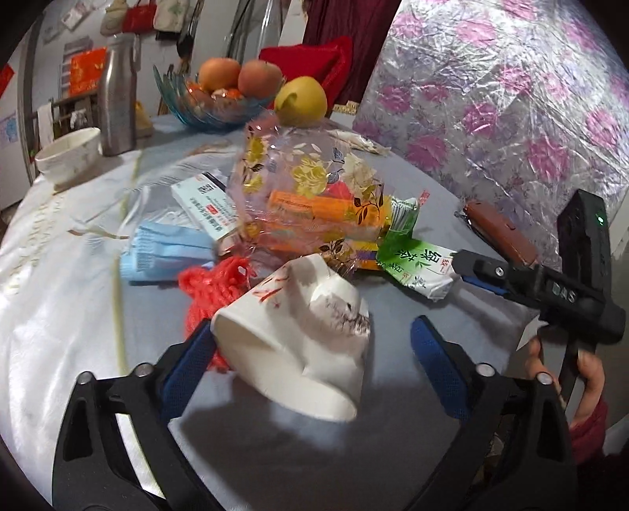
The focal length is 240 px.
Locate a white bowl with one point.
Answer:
[68,153]

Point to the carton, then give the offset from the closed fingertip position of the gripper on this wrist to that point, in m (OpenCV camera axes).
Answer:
(416, 267), offset (0.087, -0.022, 0.065)

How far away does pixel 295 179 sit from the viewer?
151mm

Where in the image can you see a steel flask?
(115, 102)

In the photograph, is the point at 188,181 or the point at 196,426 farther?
the point at 188,181

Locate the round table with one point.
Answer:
(70, 315)

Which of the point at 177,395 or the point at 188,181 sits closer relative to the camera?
the point at 177,395

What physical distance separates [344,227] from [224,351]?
0.356 ft

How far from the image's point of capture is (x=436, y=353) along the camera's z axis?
82 millimetres

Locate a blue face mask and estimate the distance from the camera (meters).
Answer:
(164, 252), 0.144 meters

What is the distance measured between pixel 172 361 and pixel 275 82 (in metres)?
0.467

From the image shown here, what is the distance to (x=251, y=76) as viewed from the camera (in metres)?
0.342

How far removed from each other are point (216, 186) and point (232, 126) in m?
0.288

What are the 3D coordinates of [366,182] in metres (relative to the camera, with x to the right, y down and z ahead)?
(0.036, -0.050, 0.165)

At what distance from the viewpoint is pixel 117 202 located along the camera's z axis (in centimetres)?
20.2

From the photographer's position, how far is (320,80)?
80.4cm

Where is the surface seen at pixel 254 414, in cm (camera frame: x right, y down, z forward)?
(-3.4, 9.1, 11.2)

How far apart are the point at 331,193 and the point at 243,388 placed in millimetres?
134

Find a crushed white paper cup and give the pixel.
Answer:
[298, 346]

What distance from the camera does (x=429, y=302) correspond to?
20.5 centimetres

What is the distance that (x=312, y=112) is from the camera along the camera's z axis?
496 millimetres

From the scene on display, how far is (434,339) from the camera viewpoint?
85mm

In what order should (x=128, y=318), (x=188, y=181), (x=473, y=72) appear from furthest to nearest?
1. (x=473, y=72)
2. (x=188, y=181)
3. (x=128, y=318)
